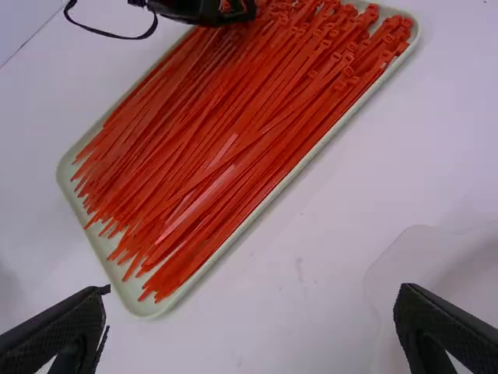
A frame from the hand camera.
Q: What's the camera depth reading for the pale translucent dish at [451, 249], in cm?
A: Around 16.9 cm.
Q: The pale translucent dish at [451, 249] left of the gripper? Write 1 for yes and 0 for no.
A: 0
